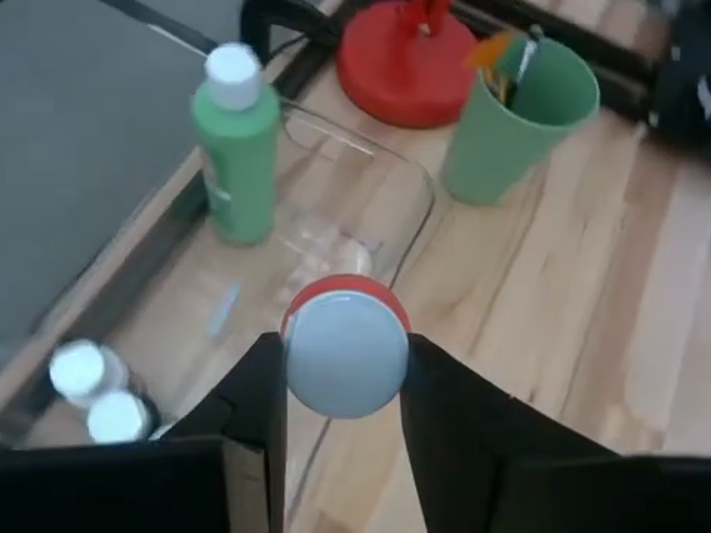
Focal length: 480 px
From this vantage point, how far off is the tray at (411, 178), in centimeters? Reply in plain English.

The range from the camera to the tray at (411, 178) is 44.4cm.

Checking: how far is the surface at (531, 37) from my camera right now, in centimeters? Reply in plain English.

Seen from the camera, the surface at (531, 37) lies at a depth of 35.8cm.

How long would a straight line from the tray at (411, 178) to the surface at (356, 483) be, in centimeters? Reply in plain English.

The 3D distance between the tray at (411, 178) and the surface at (356, 483) comes to 26.1cm.

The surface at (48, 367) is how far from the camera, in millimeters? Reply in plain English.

The distance between the lens and the surface at (48, 367) is 310mm.

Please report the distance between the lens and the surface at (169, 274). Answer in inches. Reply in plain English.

The surface at (169, 274) appears at a camera distance of 14.4in.

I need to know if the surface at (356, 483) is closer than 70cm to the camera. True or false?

true

